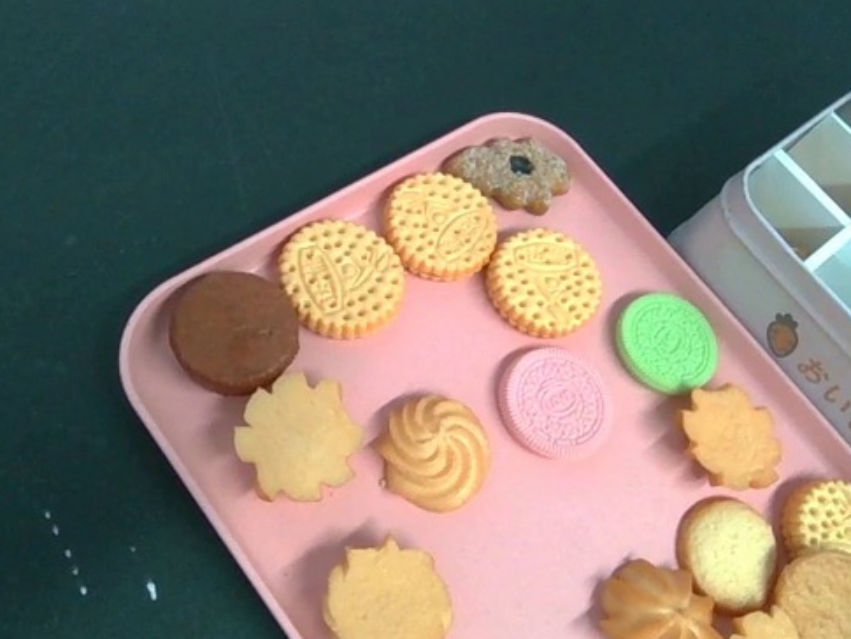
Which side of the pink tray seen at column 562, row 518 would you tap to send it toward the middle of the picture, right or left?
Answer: right
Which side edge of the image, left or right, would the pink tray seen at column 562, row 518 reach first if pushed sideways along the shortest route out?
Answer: right
